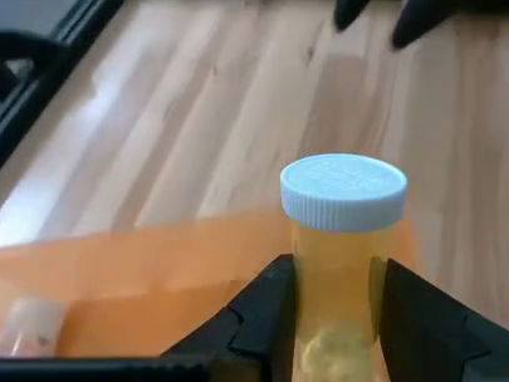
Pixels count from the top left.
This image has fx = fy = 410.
Sweeping your gaze up the frame from its lower edge, which would you notice first, the amber-yellow pill bottle at (333, 292) or the white cap at (343, 189)?
the amber-yellow pill bottle
Suppose a half-photo thumbnail must include the amber-yellow pill bottle at (333, 292). Which half, left or right, should it show?
right
If a marble started at the white cap at (343, 189) and rolled straight toward the right edge of the photo, would it cross the photo's centre line?
no
If a hand at the photo's centre retreats from the amber-yellow pill bottle at (333, 292), does it go left or right?
left
